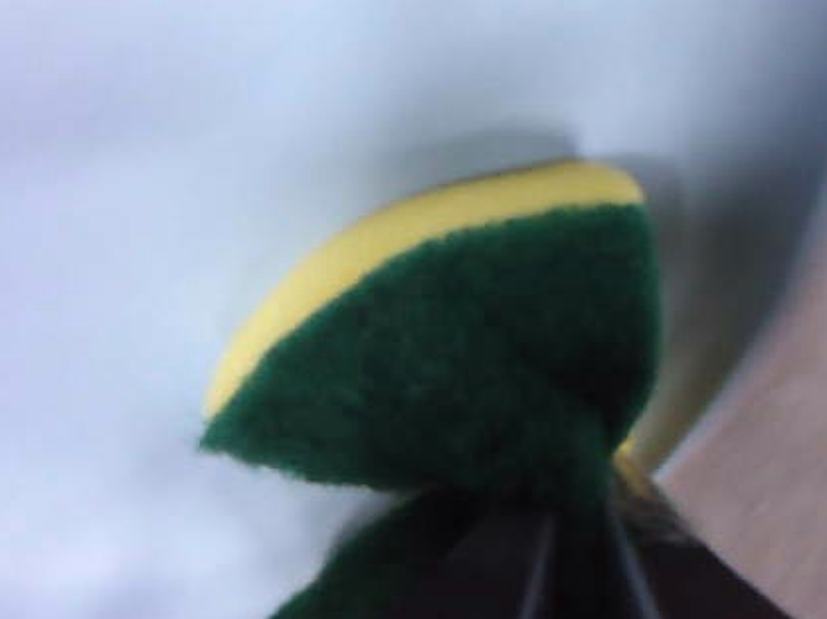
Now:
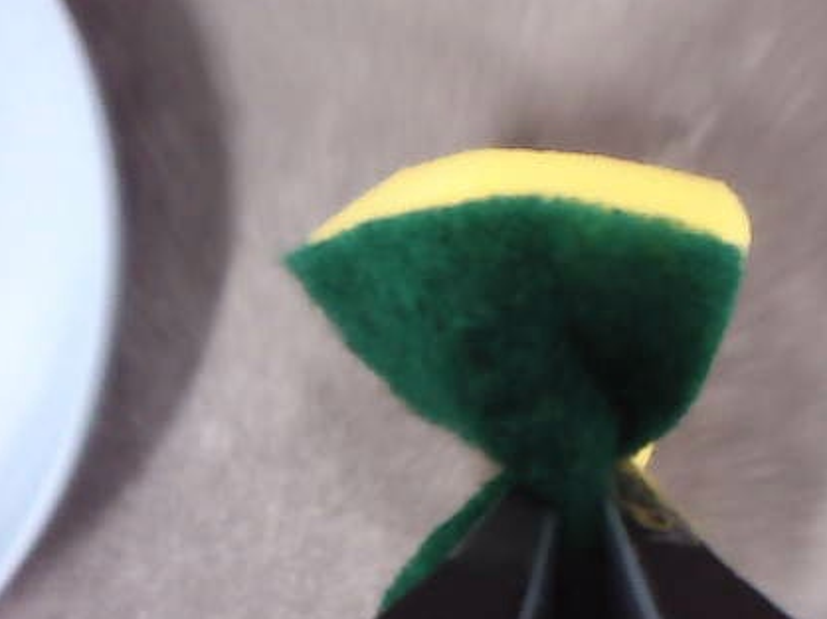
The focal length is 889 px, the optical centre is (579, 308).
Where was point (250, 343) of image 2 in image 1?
hidden
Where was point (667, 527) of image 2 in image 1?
on the gripper
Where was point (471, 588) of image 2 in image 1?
on the gripper
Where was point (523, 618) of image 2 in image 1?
on the gripper
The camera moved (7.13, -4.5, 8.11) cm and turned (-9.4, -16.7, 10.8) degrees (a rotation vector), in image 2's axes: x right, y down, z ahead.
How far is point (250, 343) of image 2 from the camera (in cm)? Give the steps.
In image 1: hidden, so can't triangulate
Depth by eye ≈ 18.1 cm
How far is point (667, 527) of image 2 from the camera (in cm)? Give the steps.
In image 1: it moves with the camera, so can't triangulate
Depth by eye ≈ 10.6 cm
